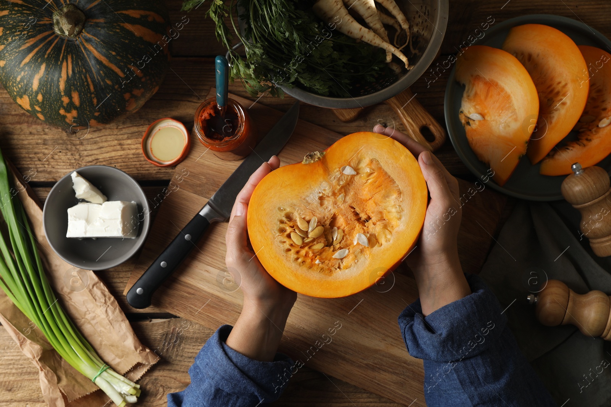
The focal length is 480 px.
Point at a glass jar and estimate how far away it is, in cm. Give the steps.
Position in the image: (220, 141)
Edges: (198, 107), (250, 151)
Size in the image = √((250 - 198)² + (151 - 107)²) = 68 px
Actual size ≈ 8.4 cm
Depth = focal length × actual size / size in the image = 480 × 8.4 / 68 = 59.3 cm
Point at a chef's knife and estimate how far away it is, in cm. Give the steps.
Position in the image: (211, 211)
Edges: (131, 305), (298, 103)
Size in the image = √((298 - 131)² + (305 - 103)²) = 262 px
Actual size ≈ 32.5 cm
Depth = focal length × actual size / size in the image = 480 × 32.5 / 262 = 59.5 cm
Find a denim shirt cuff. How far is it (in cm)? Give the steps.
Position in the image: (453, 325)
Edges: (406, 342), (501, 311)
Size in the image = √((501 - 406)² + (342 - 311)²) = 100 px
Actual size ≈ 10.9 cm
Depth = focal length × actual size / size in the image = 480 × 10.9 / 100 = 52.3 cm
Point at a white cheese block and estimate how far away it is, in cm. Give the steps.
Position in the image: (102, 219)
Edges: (68, 221), (136, 218)
Size in the image = √((136 - 68)² + (221 - 218)²) = 68 px
Actual size ≈ 8.3 cm
Depth = focal length × actual size / size in the image = 480 × 8.3 / 68 = 58.6 cm
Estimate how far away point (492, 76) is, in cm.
56.2
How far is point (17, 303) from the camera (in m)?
0.609
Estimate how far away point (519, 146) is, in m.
0.552
